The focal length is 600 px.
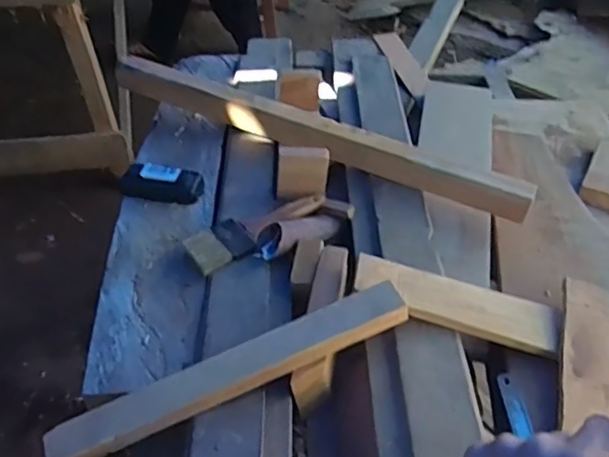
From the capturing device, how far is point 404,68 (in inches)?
40.11

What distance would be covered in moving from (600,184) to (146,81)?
0.680 m

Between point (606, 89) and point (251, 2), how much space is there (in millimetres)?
1209

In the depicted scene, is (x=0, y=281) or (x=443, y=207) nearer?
(x=443, y=207)

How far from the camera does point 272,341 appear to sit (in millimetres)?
570

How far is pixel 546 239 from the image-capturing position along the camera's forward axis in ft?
2.478

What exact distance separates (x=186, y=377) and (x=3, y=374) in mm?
1015

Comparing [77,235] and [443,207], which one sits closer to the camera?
[443,207]

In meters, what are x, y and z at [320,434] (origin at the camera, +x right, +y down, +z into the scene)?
(0.016, 0.207, 0.598)

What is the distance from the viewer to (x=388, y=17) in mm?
2478

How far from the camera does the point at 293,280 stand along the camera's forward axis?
65.9 centimetres

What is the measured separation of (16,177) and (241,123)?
40.97 inches

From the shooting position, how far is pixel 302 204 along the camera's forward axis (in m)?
0.743

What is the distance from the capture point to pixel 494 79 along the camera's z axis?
3.717 feet

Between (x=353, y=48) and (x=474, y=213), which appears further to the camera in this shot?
(x=353, y=48)

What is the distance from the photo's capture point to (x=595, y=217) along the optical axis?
0.775 metres

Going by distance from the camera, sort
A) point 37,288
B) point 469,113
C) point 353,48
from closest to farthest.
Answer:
point 469,113, point 353,48, point 37,288

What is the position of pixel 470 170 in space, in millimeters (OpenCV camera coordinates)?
(208, -73, 748)

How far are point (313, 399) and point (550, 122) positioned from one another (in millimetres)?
647

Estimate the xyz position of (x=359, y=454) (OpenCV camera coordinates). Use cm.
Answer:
(5.1, 20.9, 55.1)

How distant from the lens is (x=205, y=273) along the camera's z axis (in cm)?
66.5

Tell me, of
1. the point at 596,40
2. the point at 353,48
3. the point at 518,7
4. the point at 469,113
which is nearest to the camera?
the point at 469,113

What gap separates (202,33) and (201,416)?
2144mm
